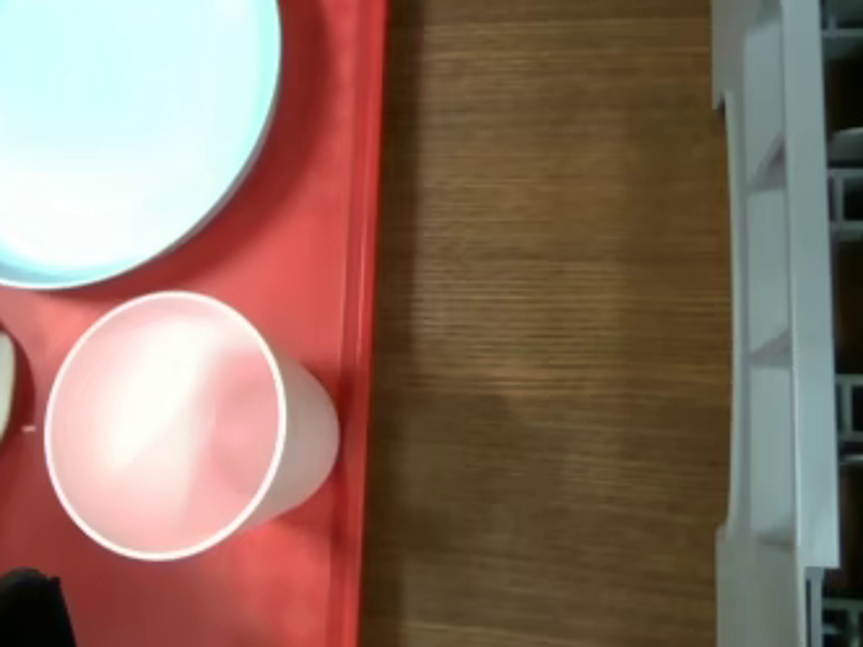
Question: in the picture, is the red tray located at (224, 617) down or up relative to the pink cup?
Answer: down

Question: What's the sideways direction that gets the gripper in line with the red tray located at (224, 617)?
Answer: left

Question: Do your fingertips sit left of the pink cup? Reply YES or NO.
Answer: NO

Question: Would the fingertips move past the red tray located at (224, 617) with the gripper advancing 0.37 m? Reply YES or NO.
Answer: YES

